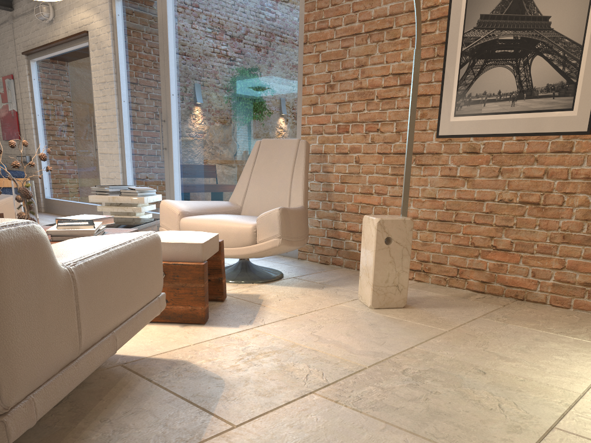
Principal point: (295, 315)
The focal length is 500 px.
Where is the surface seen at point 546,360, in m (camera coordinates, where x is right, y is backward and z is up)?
(1.08, -2.16, -0.20)

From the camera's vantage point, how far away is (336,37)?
3.74m

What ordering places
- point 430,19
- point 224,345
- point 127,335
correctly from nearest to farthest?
point 127,335 → point 224,345 → point 430,19

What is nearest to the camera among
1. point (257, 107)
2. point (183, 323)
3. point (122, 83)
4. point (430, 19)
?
point (183, 323)

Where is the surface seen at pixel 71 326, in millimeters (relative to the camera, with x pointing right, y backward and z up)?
(-564, -1265, -28)

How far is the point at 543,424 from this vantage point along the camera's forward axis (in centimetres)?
161

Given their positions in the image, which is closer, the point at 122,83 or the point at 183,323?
the point at 183,323

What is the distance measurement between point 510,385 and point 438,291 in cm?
154

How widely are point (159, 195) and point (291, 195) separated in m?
1.63

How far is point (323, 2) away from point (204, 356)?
3.06 meters

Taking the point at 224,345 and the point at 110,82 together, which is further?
the point at 110,82

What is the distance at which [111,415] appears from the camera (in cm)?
159

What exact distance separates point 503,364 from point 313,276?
187 cm

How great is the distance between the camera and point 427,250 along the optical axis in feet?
11.7

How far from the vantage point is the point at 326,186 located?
4.06 metres

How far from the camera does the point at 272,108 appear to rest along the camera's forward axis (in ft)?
14.5

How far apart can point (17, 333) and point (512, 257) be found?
2904mm

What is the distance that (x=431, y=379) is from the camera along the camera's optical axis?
6.34 ft

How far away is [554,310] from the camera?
9.79 ft

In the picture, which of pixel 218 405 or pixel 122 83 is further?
pixel 122 83

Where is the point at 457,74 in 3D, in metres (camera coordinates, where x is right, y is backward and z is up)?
(1.02, -3.17, 1.51)

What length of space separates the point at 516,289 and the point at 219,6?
370cm

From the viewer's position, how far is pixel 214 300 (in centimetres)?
296
